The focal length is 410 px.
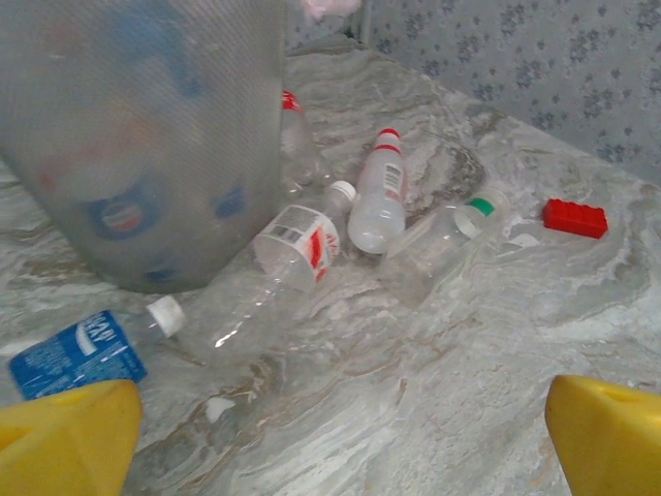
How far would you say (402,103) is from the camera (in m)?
0.625

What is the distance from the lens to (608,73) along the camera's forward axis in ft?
1.901

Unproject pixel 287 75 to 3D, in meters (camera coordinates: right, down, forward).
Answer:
(-0.078, -0.281, 0.658)

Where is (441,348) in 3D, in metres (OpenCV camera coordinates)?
(0.095, 0.090, 0.364)

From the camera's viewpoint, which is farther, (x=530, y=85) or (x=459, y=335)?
(x=530, y=85)

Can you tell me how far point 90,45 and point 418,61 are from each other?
0.706 metres

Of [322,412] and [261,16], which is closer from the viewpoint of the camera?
[261,16]

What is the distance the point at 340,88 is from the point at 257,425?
1.696 feet

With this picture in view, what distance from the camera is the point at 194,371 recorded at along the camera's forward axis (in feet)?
1.099

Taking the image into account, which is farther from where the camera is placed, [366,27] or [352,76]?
[366,27]

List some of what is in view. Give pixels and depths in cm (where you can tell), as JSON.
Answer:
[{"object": "clear green-capped bottle", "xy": [444, 241]}, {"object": "red-and-white label", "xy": [297, 234], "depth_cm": 35.5}, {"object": "red cap", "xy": [388, 130], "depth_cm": 52.4}, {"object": "blue-labelled bottle", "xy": [77, 354], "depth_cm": 27.5}]

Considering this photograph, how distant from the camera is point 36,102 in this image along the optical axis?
219 mm

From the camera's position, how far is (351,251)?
0.429 m

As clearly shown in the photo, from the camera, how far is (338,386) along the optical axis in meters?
0.335

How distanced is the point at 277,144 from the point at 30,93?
0.581 ft

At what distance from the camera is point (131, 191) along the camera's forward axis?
0.278 metres

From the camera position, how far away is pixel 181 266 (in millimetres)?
357
